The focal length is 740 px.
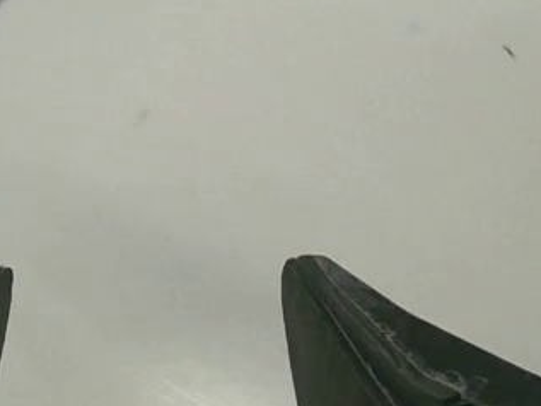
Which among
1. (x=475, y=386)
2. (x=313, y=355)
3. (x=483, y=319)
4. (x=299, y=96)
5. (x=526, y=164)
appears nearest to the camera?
(x=475, y=386)

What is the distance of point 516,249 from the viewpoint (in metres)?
0.571

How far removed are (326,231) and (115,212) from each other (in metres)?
0.185

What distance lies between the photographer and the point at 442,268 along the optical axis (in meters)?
0.571

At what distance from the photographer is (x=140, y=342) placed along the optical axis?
575mm

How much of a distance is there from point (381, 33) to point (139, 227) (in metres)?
0.288

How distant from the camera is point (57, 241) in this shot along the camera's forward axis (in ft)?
2.085

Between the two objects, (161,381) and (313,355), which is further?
(161,381)

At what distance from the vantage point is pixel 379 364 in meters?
0.093

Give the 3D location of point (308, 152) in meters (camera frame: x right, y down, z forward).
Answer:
(0.030, -0.044, 0.643)

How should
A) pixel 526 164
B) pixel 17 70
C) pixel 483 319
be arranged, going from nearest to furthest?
pixel 483 319 < pixel 526 164 < pixel 17 70

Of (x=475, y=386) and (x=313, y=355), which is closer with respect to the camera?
(x=475, y=386)

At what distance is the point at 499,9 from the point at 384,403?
0.659 metres

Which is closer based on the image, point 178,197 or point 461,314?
point 461,314

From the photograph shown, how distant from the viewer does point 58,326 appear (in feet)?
1.938

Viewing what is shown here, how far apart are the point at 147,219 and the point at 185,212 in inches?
1.32

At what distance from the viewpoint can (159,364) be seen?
562 millimetres

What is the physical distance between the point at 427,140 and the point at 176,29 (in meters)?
0.281

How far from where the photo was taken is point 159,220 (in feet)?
2.067

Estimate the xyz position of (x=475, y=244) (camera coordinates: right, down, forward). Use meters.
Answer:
(0.149, 0.030, 0.577)

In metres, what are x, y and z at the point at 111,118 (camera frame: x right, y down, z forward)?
(-0.155, -0.082, 0.700)

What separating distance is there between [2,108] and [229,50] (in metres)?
0.242

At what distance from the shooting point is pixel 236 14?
0.744 m
